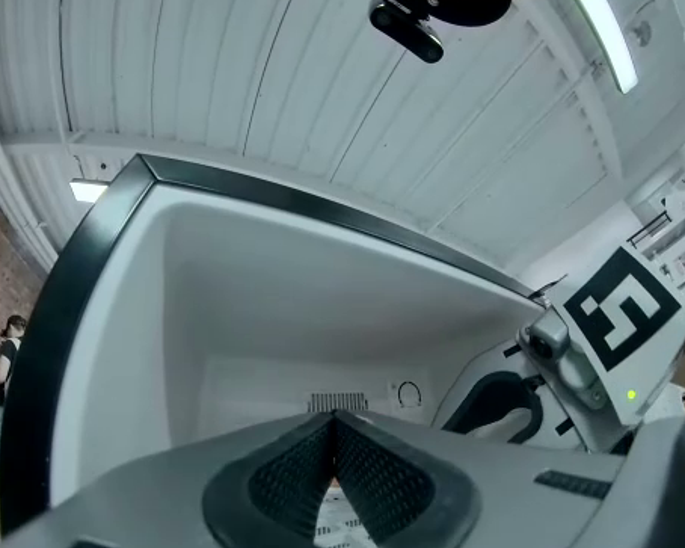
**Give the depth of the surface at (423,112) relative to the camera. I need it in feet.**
4.8 feet.

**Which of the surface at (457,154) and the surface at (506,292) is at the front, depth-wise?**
The surface at (506,292).

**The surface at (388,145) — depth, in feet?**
5.4 feet.

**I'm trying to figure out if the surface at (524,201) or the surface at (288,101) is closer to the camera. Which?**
The surface at (288,101).

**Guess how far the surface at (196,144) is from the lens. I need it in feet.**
4.6 feet.

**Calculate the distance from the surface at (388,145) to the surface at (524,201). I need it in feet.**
5.6 feet.

